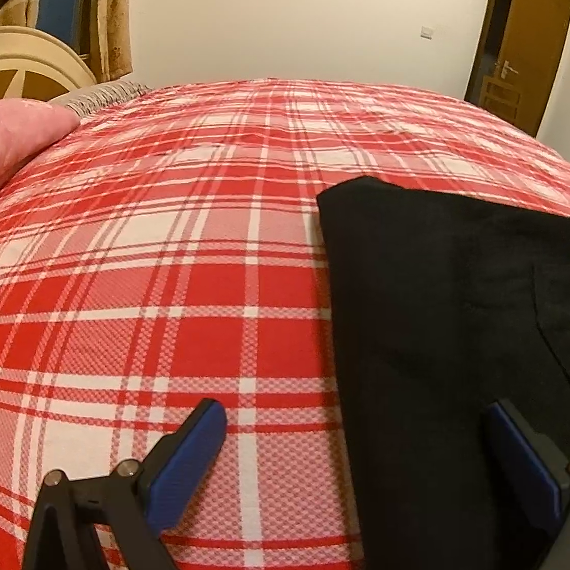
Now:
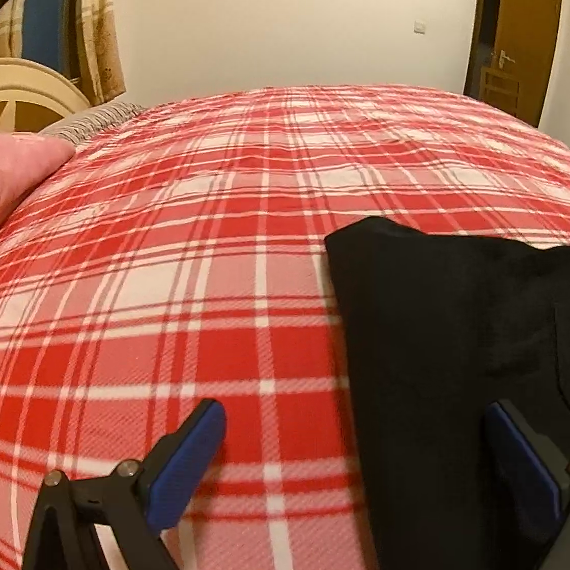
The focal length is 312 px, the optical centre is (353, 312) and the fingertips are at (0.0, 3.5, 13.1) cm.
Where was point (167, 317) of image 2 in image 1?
[163, 253]
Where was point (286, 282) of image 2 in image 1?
[277, 232]
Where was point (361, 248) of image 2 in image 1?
[350, 197]
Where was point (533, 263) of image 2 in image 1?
[515, 226]
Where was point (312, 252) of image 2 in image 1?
[304, 211]
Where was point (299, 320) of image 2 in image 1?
[286, 262]
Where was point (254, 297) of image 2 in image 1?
[246, 241]
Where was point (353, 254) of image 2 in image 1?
[342, 203]
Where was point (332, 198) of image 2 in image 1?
[325, 172]
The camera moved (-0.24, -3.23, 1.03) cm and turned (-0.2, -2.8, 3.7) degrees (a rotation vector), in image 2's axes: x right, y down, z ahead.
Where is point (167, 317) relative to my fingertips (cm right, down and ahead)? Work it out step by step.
In image 1: (163, 253)
Lens distortion: too large to triangulate
Estimated depth ≈ 16.0 cm
Right of the camera ≈ -10.9 cm
Down from the camera ≈ 0.3 cm
Offset = (right, down, depth) − fingertips = (-10.9, 0.3, 16.0) − (0.0, 3.5, 13.1) = (-10.9, -3.2, 2.9) cm
Between the fingers? no
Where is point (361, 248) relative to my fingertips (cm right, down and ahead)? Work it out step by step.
In image 1: (350, 197)
Lens distortion: too large to triangulate
Estimated depth ≈ 16.3 cm
Right of the camera = (x − centre x) × depth ÷ focal length = (361 − 353) × 16.3 ÷ 312 = 0.4 cm
Down from the camera = (y − centre y) × depth ÷ focal length = (248 − 312) × 16.3 ÷ 312 = -3.3 cm
Offset = (right, down, depth) − fingertips = (0.4, -3.3, 16.3) − (0.0, 3.5, 13.1) = (0.4, -6.8, 3.2) cm
Between the fingers? no
